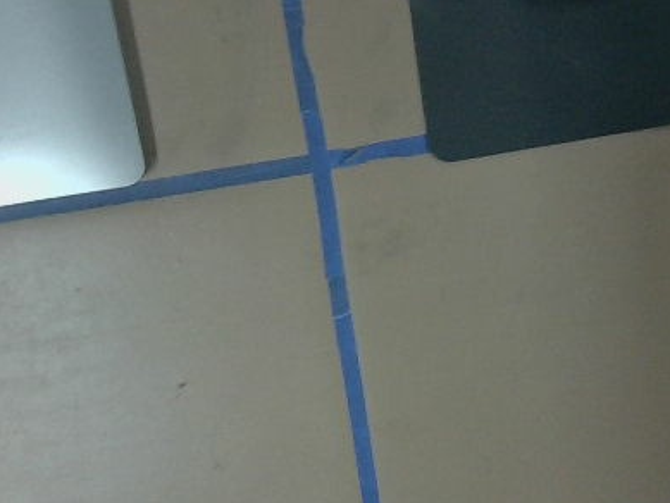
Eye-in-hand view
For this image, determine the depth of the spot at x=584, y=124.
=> The spot at x=584, y=124 sits about 42.3 centimetres away.
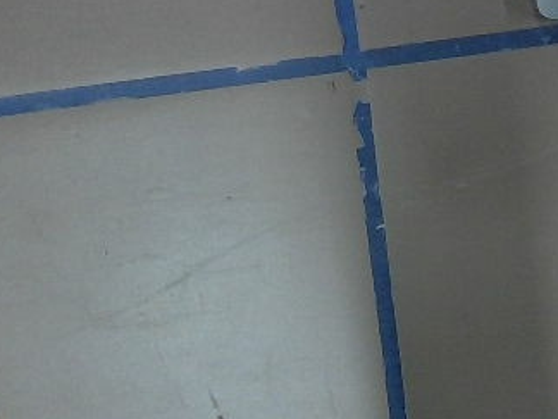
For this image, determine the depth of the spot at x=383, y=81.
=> The spot at x=383, y=81 sits about 43.5 centimetres away.
